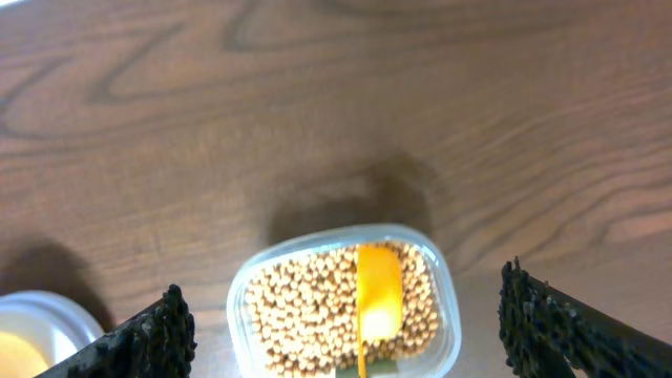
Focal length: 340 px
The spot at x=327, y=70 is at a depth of 0.306 m.
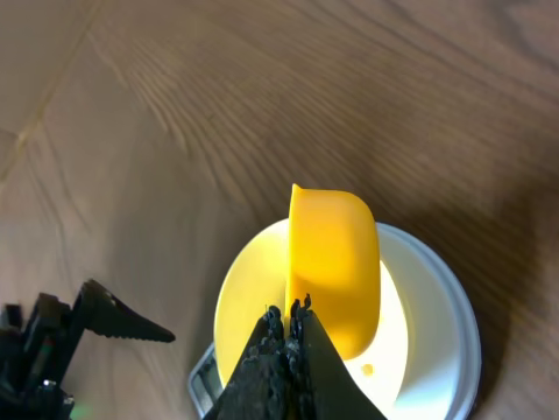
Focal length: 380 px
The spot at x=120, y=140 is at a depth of 0.540 m.
